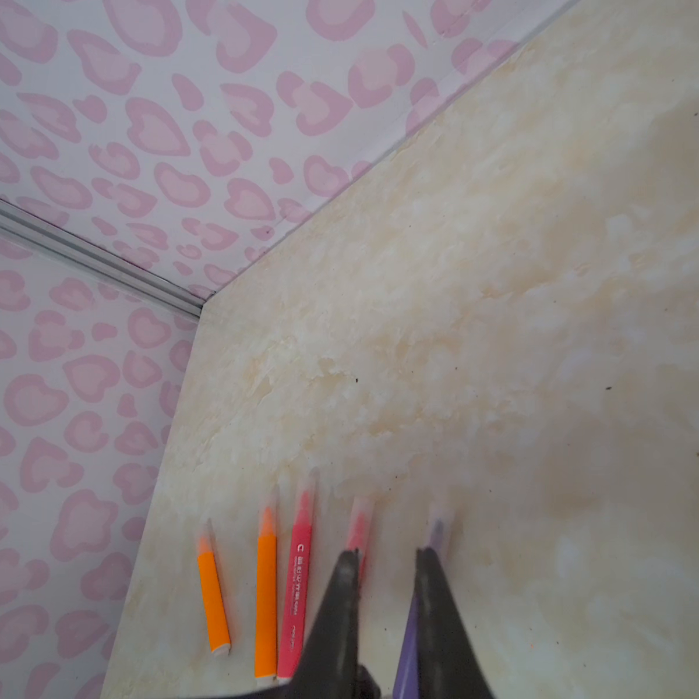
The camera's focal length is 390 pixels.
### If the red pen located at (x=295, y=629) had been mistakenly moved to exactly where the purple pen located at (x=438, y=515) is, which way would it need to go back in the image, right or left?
Left.

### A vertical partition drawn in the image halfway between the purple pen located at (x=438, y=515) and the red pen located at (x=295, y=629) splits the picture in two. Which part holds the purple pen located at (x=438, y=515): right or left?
Right.

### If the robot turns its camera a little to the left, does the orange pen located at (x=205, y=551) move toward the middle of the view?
Yes.

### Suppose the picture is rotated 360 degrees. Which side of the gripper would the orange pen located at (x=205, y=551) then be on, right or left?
Left.

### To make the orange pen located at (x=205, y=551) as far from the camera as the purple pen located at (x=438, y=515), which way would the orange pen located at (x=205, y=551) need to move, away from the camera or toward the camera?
Toward the camera.

